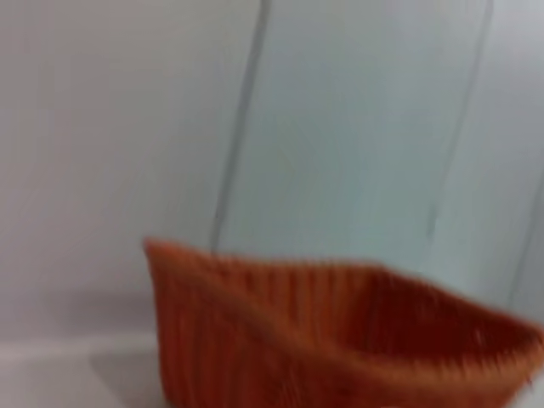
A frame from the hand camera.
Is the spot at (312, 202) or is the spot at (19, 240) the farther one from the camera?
spot at (312, 202)
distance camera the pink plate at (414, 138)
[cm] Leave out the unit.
Pink plate not found.
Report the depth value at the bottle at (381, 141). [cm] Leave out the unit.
No bottle in this image.
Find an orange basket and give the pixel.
(331, 332)
